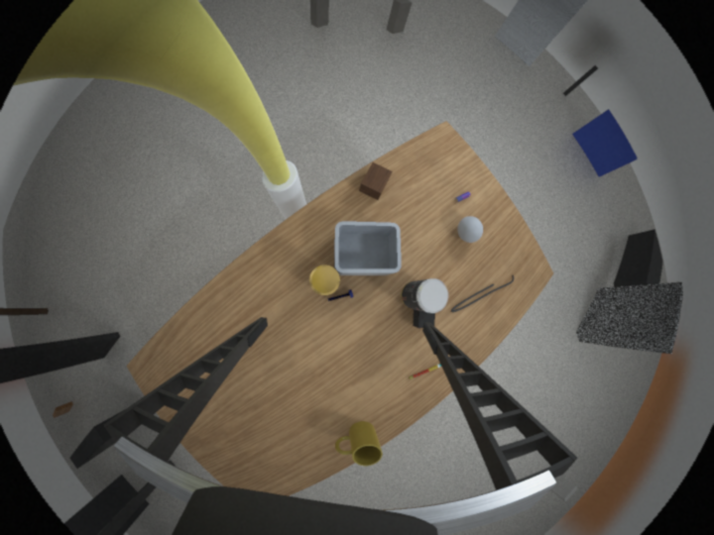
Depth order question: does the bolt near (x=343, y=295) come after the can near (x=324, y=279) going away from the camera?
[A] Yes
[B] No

A

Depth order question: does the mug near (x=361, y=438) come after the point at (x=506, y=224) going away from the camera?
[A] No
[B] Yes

A

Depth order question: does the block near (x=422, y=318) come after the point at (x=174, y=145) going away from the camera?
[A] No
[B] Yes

A

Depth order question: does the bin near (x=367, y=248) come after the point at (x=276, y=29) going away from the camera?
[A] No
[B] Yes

A

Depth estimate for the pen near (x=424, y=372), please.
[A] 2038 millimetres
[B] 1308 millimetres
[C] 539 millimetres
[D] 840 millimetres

C

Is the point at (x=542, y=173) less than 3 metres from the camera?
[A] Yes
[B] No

A

